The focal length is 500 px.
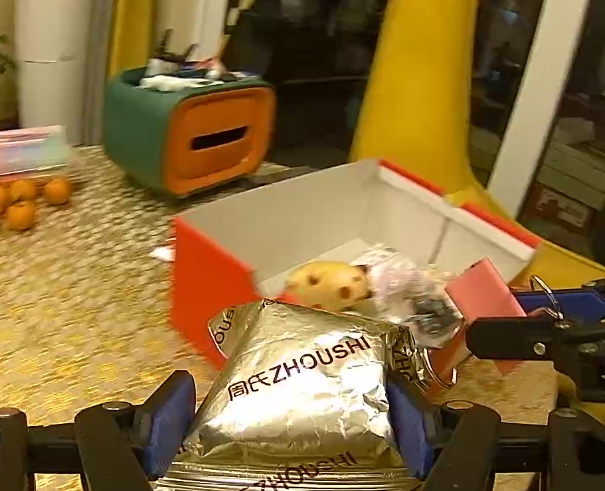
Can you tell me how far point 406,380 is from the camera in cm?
13.0

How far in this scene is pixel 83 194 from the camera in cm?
58.9

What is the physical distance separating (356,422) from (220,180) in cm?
53.9

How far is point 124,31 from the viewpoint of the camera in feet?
4.767

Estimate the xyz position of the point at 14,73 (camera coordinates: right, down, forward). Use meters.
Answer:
(-1.038, -0.635, 1.513)

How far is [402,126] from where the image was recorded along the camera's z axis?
2.294 ft

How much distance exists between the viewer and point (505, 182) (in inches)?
45.01

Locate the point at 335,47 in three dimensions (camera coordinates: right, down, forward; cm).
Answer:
(17.0, -99.5, 235.6)

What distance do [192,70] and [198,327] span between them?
38.3cm

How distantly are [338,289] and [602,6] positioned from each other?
111.8 centimetres

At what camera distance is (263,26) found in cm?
191.4

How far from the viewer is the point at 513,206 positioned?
3.777 feet

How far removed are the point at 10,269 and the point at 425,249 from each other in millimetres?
446

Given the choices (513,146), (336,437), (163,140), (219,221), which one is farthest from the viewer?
(513,146)

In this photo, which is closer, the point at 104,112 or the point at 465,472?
the point at 465,472

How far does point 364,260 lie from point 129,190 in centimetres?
33.2

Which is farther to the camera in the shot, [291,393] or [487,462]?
[291,393]

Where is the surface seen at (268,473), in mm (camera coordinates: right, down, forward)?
(-8, 57, 115)

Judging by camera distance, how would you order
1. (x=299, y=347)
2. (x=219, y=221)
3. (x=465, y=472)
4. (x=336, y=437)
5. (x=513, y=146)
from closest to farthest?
1. (x=465, y=472)
2. (x=336, y=437)
3. (x=299, y=347)
4. (x=219, y=221)
5. (x=513, y=146)

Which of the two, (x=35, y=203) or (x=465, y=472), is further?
(x=35, y=203)

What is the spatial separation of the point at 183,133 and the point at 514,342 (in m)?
0.457

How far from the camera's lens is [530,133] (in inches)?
41.89

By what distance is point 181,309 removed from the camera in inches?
15.71
